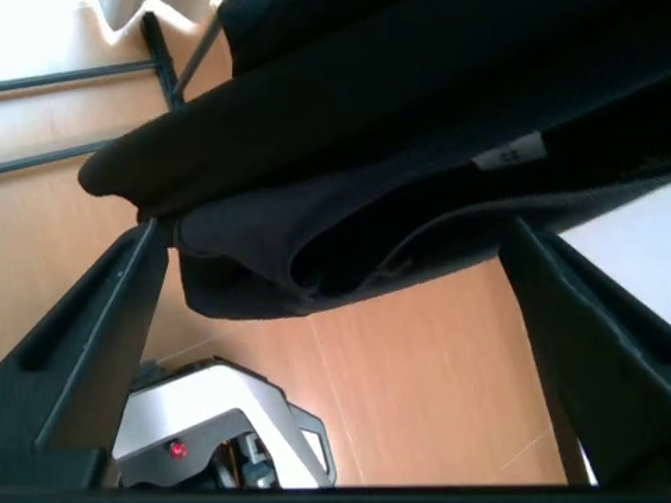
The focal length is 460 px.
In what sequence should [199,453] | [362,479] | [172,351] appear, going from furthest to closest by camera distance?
[362,479], [172,351], [199,453]

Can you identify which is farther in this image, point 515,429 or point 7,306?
point 515,429

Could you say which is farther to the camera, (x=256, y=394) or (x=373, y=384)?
(x=373, y=384)

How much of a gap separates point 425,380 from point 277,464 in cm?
67.3

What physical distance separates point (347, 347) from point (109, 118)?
856mm

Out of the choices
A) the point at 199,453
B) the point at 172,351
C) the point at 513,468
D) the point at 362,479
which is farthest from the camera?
the point at 513,468

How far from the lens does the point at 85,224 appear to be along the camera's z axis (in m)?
0.96

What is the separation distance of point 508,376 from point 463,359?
0.22m

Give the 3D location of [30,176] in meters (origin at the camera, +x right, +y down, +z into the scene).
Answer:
(-0.648, -0.159, 0.916)

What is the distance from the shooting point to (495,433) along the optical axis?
5.157ft

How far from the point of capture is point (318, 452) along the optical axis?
39.13 inches

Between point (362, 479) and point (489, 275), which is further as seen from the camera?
point (489, 275)

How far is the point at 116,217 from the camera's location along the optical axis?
1000mm

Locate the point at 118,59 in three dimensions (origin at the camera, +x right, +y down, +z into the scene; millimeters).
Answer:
(-509, -450, 1026)

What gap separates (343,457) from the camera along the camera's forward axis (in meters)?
1.27

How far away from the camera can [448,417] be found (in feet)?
4.84

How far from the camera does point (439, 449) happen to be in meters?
1.44

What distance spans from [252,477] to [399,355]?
1.971 ft

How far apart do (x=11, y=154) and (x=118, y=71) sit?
0.30m

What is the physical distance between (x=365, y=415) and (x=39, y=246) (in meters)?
0.95

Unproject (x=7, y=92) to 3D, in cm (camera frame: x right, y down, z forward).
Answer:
(-69.0, -33.5, 90.5)

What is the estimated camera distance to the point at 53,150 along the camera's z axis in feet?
3.09

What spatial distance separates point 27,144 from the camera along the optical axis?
36.08 inches
